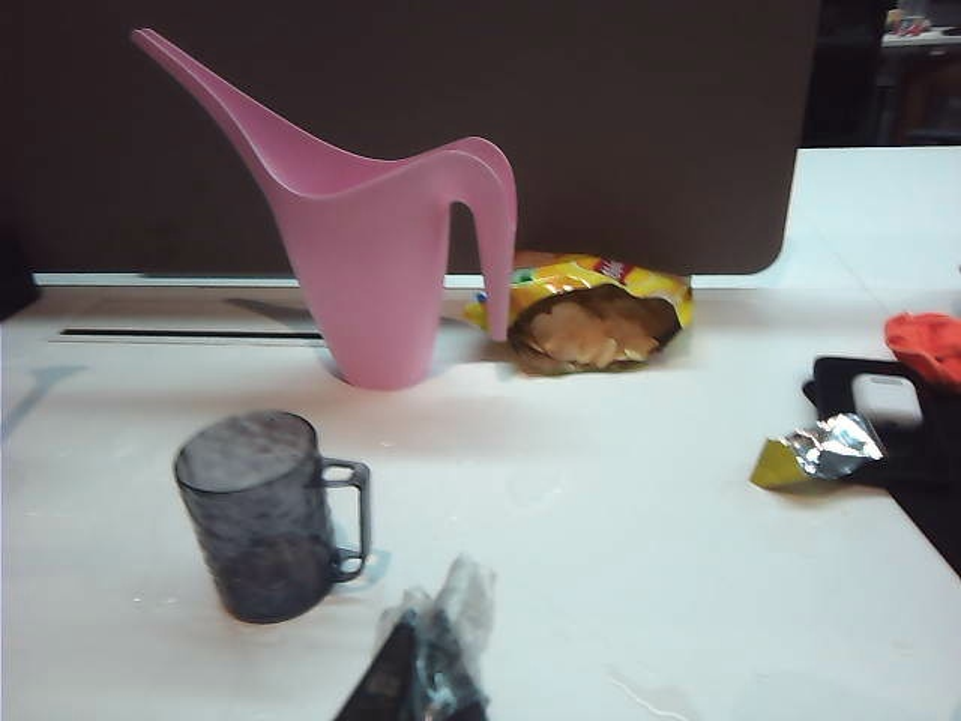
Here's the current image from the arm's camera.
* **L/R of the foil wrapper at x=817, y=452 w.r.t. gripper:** right
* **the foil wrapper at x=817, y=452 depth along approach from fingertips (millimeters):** 313
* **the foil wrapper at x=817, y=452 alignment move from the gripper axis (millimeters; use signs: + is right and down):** [229, 222]
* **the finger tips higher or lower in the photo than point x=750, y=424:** lower
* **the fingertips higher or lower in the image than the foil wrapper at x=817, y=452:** lower
